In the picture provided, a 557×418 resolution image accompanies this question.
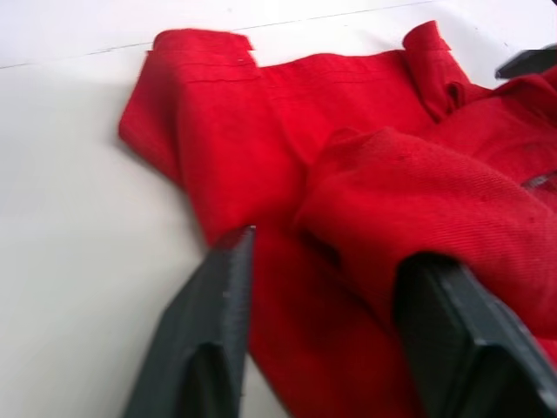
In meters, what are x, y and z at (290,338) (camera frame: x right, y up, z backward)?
(0.003, -0.033, -0.087)

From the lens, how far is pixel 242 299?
0.07 meters

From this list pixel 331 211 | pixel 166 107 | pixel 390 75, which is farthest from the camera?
pixel 390 75

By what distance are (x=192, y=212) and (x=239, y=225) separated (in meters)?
0.03

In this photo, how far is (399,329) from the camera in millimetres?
77

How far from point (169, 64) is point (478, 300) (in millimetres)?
110

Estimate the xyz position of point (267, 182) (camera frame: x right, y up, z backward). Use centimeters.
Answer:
(-0.3, 0.8, -10.6)

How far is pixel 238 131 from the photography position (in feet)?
0.36

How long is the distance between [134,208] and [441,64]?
0.17m

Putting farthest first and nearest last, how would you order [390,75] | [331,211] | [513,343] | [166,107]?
[390,75]
[166,107]
[331,211]
[513,343]

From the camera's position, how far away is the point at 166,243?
108 millimetres

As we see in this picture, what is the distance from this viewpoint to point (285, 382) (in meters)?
0.08

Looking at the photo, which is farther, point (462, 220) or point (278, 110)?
point (278, 110)

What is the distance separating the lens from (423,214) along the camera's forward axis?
0.245 ft

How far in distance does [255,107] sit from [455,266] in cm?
8.4

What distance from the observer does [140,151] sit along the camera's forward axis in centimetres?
11.6

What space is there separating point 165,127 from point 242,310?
68mm

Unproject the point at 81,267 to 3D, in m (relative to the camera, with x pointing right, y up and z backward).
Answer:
(-0.055, -0.016, -0.094)

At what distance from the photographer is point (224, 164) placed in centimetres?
10.1

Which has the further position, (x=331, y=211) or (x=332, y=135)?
(x=332, y=135)

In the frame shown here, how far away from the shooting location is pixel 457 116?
158mm

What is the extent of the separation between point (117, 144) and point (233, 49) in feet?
0.18

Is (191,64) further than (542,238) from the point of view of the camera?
Yes
